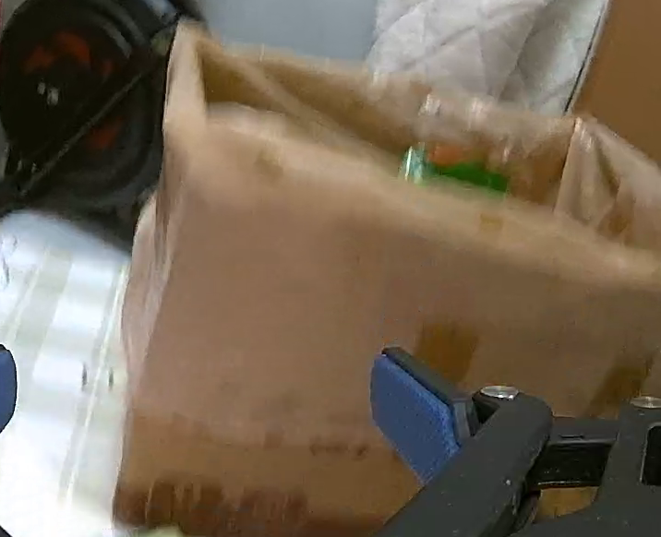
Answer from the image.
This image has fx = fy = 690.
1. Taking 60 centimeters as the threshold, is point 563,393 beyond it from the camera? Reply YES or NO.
NO.
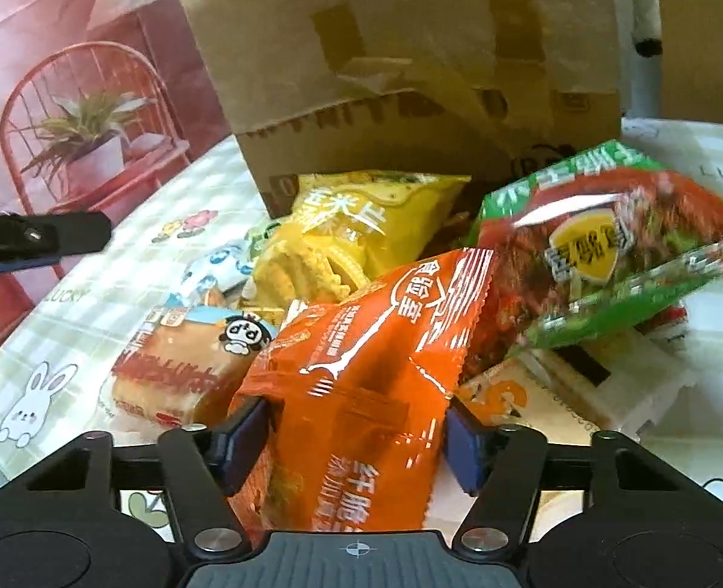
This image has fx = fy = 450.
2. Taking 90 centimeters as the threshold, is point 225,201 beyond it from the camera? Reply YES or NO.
NO.
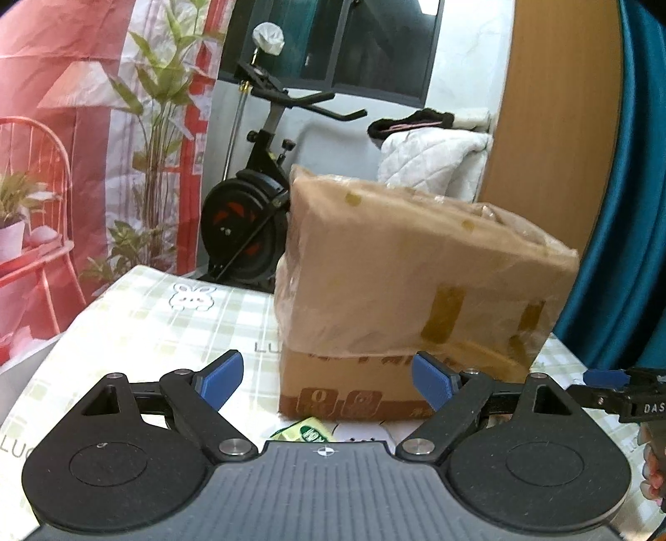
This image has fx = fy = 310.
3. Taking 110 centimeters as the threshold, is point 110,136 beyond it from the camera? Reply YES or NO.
NO.
